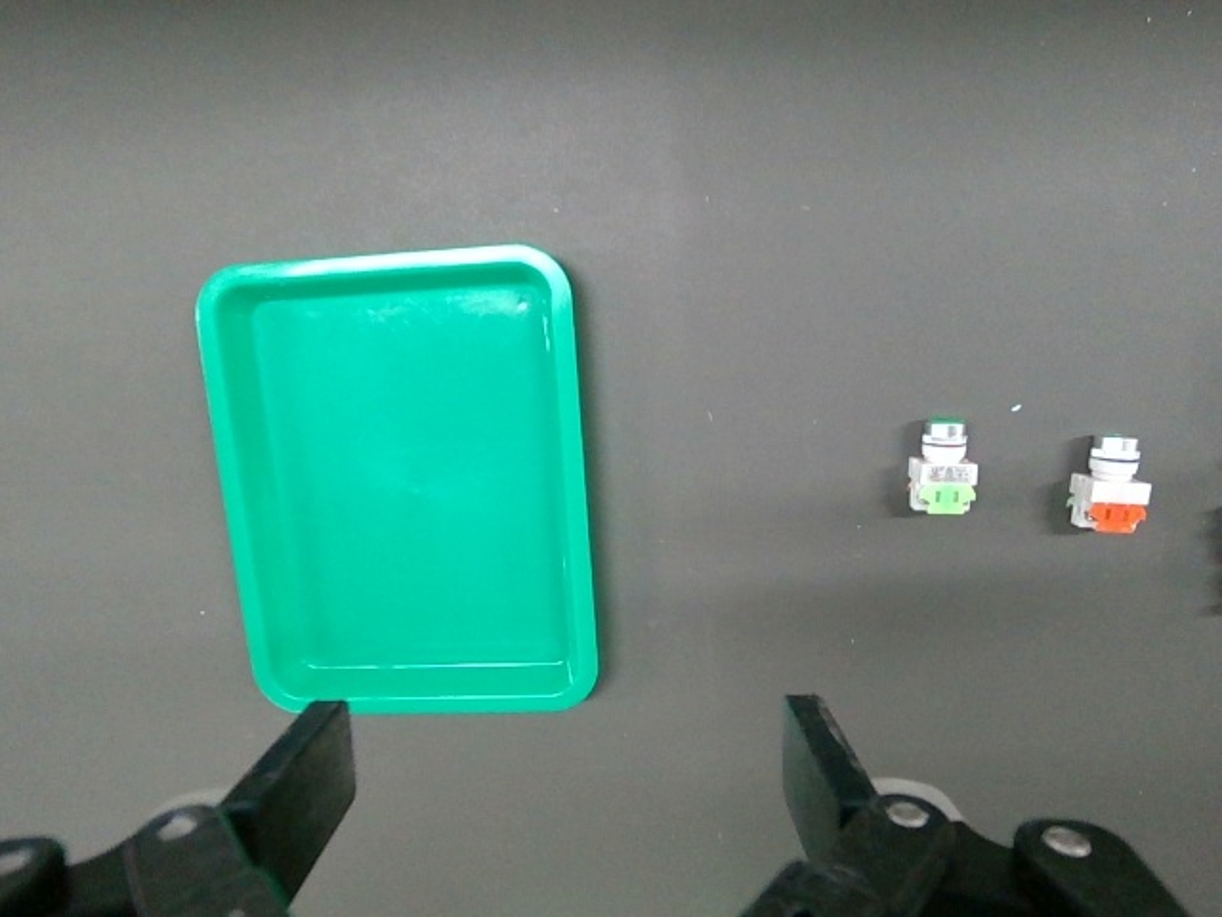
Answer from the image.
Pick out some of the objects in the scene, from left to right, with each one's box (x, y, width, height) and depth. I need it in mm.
green plastic tray: [197, 246, 401, 467], 541 mm
white and green connector: [909, 416, 69, 100], 489 mm
white and orange connector: [1067, 436, 84, 99], 481 mm

